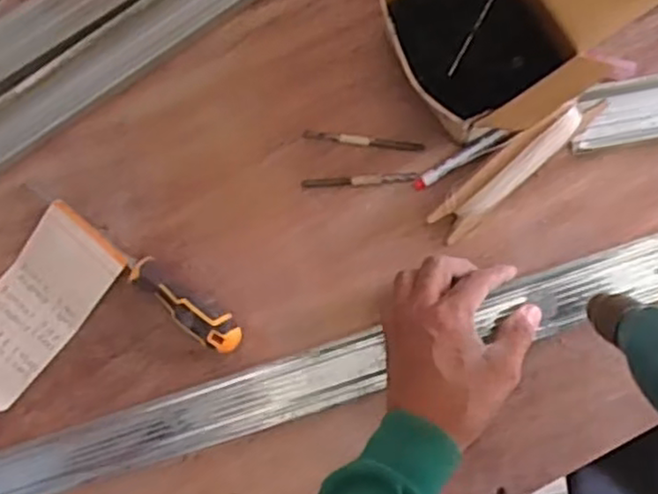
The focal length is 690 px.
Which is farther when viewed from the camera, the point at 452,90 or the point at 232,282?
the point at 232,282

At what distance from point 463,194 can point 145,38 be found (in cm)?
30.2

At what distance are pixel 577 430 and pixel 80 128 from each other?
1.592ft

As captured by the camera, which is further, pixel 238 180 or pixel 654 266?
pixel 238 180

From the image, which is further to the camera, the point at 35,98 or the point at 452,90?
the point at 35,98

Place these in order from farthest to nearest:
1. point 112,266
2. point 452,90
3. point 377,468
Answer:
point 112,266
point 452,90
point 377,468

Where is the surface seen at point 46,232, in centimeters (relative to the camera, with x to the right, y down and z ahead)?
(-24.0, -1.2, 58.7)

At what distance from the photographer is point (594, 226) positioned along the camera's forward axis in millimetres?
559

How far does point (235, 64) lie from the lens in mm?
580

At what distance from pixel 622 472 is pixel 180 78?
49.8 centimetres

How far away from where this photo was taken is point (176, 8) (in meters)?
0.591

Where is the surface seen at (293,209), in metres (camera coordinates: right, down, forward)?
(-0.030, -0.032, 0.585)

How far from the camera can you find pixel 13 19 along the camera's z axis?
60.6cm

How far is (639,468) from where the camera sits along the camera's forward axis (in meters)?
0.568

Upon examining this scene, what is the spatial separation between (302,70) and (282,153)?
0.234ft

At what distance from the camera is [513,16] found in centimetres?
51.7

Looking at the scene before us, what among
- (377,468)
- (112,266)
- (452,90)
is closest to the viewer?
(377,468)

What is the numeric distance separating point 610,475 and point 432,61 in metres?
0.375

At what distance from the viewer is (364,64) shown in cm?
57.8

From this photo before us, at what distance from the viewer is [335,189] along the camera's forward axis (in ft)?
1.891

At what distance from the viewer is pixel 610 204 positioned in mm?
556

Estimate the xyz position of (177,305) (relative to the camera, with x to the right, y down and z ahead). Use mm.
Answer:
(-122, 47, 561)

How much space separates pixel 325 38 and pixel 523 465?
38.5cm
